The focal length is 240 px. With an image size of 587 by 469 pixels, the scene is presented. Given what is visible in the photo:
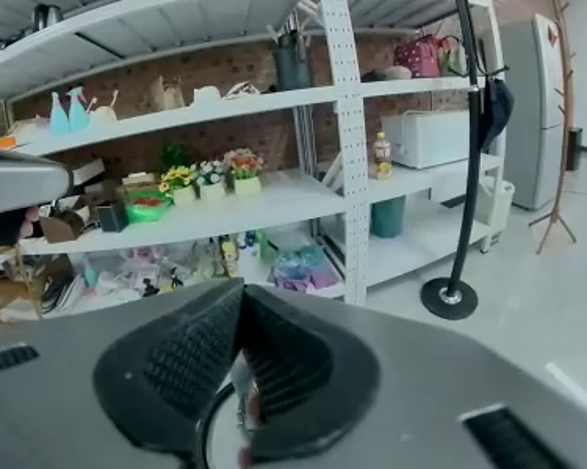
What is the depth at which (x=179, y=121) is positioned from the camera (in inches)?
24.78

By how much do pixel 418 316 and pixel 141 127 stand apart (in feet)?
4.615

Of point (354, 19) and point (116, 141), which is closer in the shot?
point (354, 19)

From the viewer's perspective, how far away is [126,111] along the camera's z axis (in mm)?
1051

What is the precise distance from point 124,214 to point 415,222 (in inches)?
63.48

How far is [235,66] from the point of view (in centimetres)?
108.5

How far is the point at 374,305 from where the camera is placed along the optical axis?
4.031ft

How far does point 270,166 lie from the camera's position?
142.9 centimetres

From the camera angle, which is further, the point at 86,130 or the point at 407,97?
the point at 407,97

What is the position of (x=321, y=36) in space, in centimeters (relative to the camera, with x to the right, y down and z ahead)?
(21.9, -115.1, 110.1)

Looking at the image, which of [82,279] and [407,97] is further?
[407,97]

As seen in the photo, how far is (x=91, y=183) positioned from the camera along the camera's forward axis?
996 mm

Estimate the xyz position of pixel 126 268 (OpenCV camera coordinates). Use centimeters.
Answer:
(-92.3, 23.9, 116.6)

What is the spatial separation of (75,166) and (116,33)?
2.540 feet

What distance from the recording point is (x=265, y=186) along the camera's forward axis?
115.8 centimetres

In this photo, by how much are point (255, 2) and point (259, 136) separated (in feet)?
2.555

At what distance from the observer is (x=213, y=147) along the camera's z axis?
1.281 meters

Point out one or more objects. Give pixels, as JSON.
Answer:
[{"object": "black ring", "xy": [202, 446]}]
